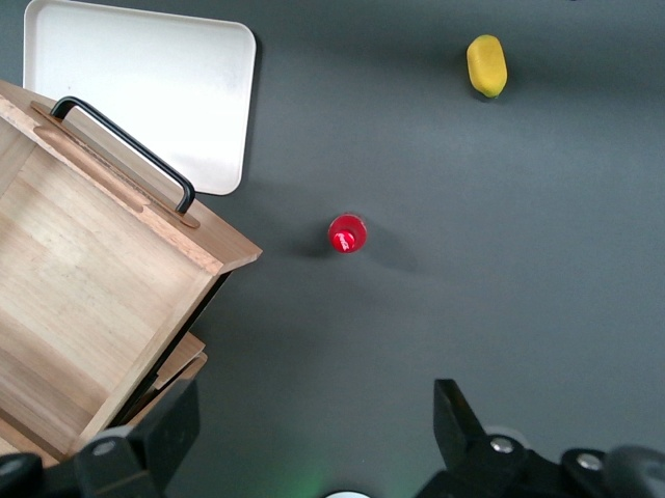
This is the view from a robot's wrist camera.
Nearer to camera: point 220,450, or point 105,413? Tell me briefly.
Point 105,413 is closer.
Nearer to camera: point 181,201, or point 240,193? Tell me briefly.
Point 181,201 is closer.
Nearer to camera: point 216,158, or point 41,300? Tell me briefly.
Point 41,300 is closer.
For this image, determine the depth of point 532,108. Tell me briefly.
Approximately 0.613 meters.
